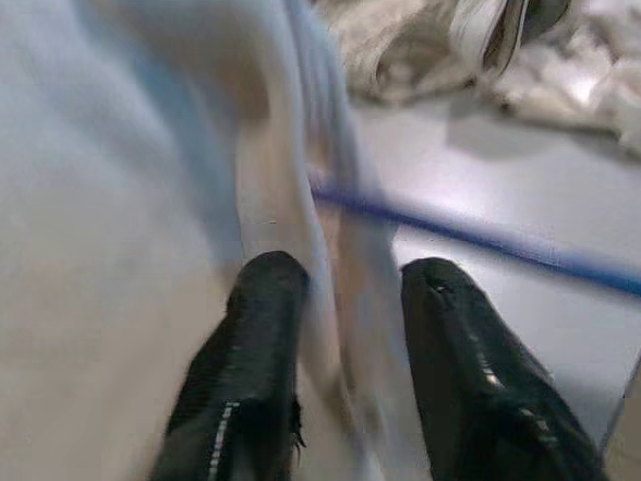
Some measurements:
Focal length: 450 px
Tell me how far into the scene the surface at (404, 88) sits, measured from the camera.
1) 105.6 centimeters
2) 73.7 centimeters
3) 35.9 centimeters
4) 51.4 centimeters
4) 51.4 centimeters
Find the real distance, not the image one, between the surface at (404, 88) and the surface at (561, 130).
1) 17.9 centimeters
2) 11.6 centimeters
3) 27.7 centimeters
1) 17.9 centimeters
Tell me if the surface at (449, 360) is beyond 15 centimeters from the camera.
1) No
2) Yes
1) No
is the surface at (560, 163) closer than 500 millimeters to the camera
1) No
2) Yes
2) Yes
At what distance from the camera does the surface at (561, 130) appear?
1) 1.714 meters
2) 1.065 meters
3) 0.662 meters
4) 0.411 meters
4) 0.411 meters
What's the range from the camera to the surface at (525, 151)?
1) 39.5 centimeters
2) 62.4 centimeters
1) 39.5 centimeters
